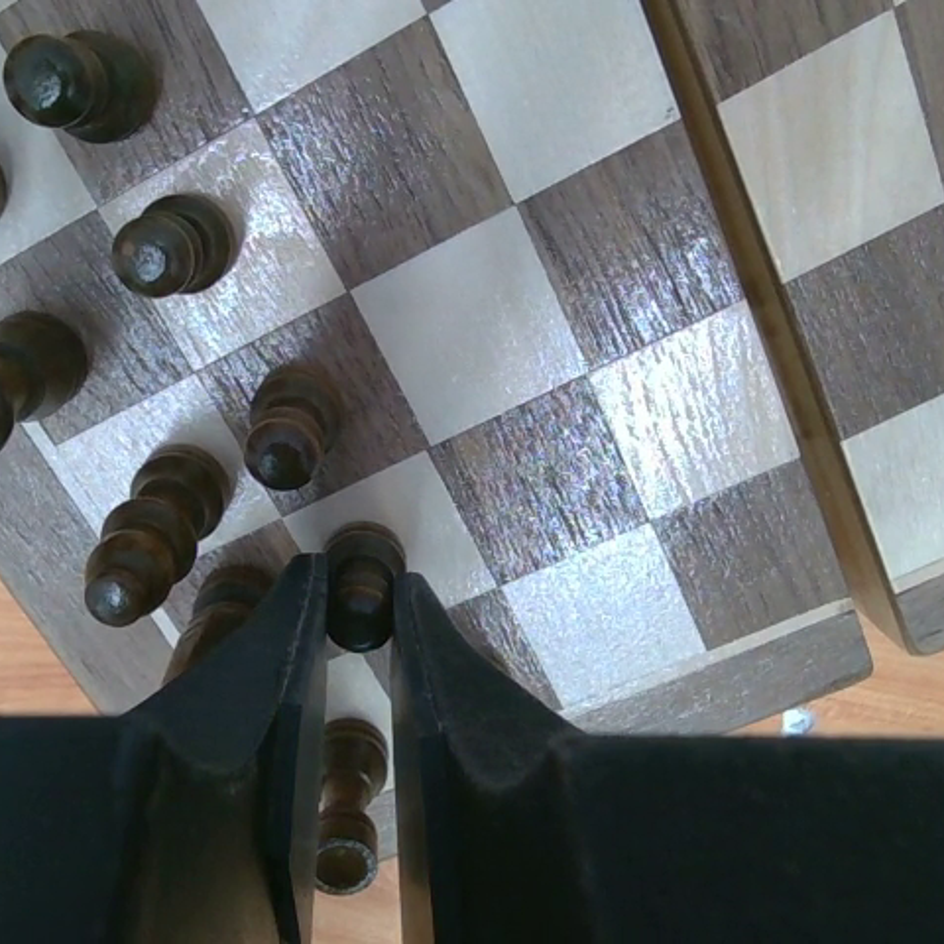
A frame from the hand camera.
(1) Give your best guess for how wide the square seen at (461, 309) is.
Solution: around 2.9 centimetres
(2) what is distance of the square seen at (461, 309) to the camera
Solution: around 14.1 centimetres
